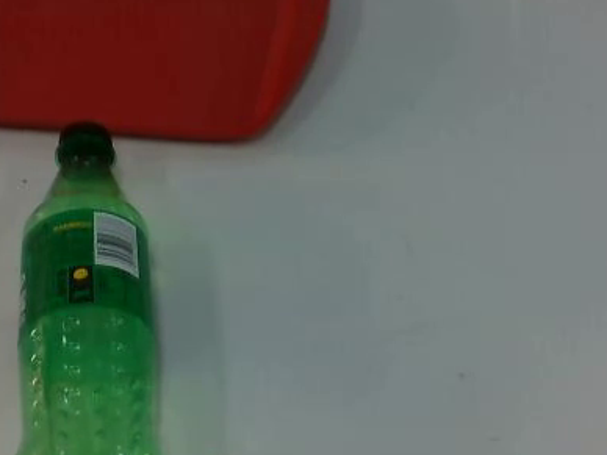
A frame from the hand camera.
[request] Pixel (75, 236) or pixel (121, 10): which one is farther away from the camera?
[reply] pixel (121, 10)
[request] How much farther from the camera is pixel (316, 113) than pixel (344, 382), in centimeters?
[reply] 13.5 centimeters
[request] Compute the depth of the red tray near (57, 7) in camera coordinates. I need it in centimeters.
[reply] 66.8 centimeters
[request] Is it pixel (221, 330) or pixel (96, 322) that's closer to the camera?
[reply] pixel (96, 322)
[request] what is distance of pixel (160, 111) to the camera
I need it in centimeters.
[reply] 59.2 centimeters
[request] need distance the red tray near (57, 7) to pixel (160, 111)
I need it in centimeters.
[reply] 13.7 centimeters
